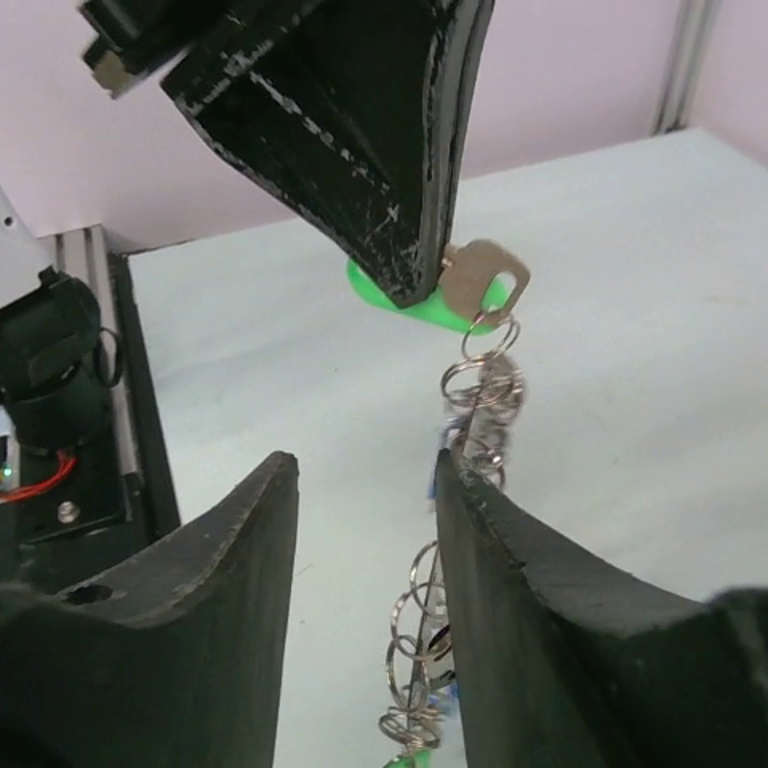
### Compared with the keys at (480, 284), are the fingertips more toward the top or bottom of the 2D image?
bottom

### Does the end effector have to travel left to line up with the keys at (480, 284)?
no

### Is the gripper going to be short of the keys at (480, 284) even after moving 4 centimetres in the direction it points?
yes

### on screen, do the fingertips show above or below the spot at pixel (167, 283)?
below

